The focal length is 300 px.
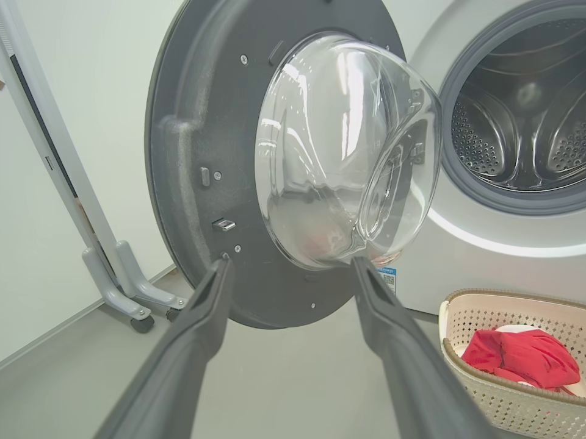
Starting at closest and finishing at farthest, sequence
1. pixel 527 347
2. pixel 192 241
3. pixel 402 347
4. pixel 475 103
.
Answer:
pixel 402 347 < pixel 192 241 < pixel 527 347 < pixel 475 103

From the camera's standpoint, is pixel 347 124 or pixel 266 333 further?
pixel 266 333

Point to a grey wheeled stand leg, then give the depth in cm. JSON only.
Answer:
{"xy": [127, 286], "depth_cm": 80.7}

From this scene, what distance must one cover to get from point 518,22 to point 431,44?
0.378 ft

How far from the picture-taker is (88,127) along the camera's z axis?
2.292ft

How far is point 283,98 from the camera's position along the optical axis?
278mm

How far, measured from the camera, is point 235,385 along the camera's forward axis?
0.487 m

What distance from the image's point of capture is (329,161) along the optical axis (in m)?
0.301

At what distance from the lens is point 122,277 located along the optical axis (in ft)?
2.631

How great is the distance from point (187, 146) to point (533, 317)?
0.683 metres

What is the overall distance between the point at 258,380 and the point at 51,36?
2.646 feet

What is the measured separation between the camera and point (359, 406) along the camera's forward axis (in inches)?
18.42

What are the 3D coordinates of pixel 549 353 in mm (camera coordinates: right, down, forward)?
(430, 225, 481)

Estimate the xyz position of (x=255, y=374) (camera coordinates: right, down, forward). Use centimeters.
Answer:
(-6.6, 27.0, 50.5)

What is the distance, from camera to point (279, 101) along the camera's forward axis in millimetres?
277

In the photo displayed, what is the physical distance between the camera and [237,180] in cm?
27.3

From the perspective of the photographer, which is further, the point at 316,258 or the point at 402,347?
the point at 316,258

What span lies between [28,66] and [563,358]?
114.0 cm
